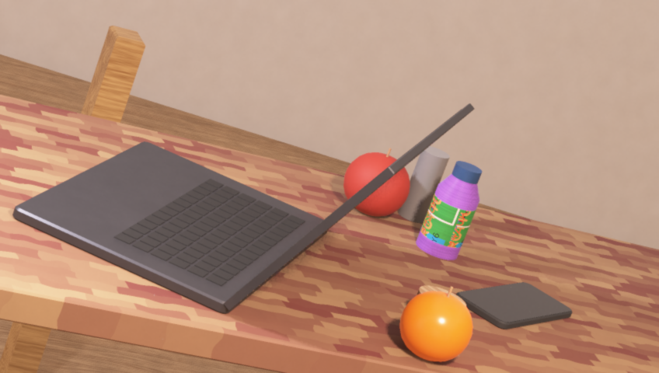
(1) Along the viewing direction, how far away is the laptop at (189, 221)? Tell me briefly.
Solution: 1.92 meters, roughly.
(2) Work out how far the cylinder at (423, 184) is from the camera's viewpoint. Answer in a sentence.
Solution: It's about 2.19 meters away.
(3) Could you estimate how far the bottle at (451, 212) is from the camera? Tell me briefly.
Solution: Around 2.11 meters.
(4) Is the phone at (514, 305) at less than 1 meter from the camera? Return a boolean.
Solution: false
